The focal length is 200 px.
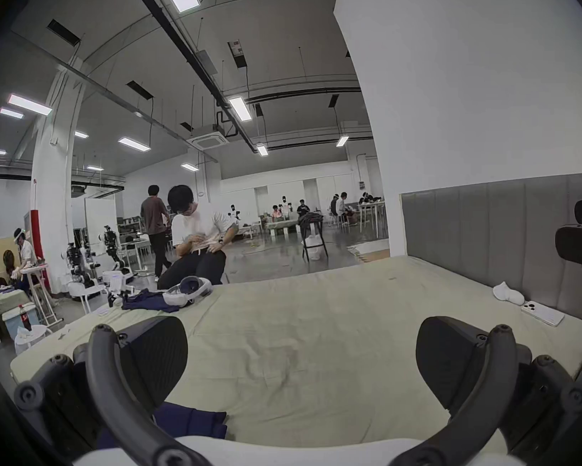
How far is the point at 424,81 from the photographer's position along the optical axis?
0.689 m

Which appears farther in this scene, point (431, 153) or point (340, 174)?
point (340, 174)

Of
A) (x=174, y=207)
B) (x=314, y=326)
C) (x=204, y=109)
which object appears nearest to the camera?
(x=314, y=326)

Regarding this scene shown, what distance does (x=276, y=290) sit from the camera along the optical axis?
0.970 meters

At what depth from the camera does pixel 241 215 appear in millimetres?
7712

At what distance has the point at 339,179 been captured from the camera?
7.599 m

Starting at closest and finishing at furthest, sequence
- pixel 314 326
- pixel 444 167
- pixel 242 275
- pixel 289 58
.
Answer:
pixel 314 326 < pixel 444 167 < pixel 242 275 < pixel 289 58

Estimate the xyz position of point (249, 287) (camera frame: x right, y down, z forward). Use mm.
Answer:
(-222, 294, 1059)

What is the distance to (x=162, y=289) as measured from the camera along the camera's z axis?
122.8 cm

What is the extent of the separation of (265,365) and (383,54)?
70.16 inches

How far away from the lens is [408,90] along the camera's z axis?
85.6 centimetres

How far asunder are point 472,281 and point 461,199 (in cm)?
33.5

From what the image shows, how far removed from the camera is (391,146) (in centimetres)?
125.1

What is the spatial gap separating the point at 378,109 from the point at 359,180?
674.9 cm

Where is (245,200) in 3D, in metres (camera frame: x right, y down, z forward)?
(-1.767, -1.249, 7.703)

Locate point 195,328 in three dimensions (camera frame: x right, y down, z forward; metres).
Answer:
(-0.355, 0.356, 0.652)

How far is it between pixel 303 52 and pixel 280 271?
5.651 metres

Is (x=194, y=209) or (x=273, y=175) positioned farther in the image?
(x=273, y=175)

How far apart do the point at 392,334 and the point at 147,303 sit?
3.612 feet

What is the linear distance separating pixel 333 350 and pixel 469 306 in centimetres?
45.3

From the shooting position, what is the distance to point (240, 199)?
7.701 m

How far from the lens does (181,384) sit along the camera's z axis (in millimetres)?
370

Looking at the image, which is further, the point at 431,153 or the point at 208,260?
the point at 208,260
